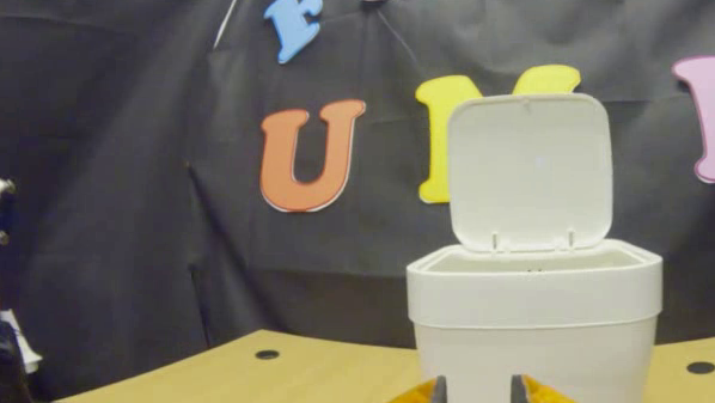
**please estimate depth for pixel (307, 191)
I need it in mm. No need to be exact. Digits only.**
917

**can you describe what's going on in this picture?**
a white plastic bin with its lid flipped open sits on a light wooden table. behind it hangs a dark cloth decorated with colourful letters, including an orange u. the orange tips of a gripper poke in at the bottom edge.

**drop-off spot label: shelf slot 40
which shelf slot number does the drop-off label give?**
the label gives shelf slot 40.

**Between the bin near (536, 323) and pixel (478, 309), how far is it? I need it in mm. No need to be exact. Digits only.**
41

**Calculate the distance from pixel (524, 178) to pixel (307, 191). I need it in mm. No need to be exact. Digits only.**
605

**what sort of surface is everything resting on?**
a light wooden table

**Range to the bin near (536, 323)? I need it in mm. No need to be exact. Digits only.**
221

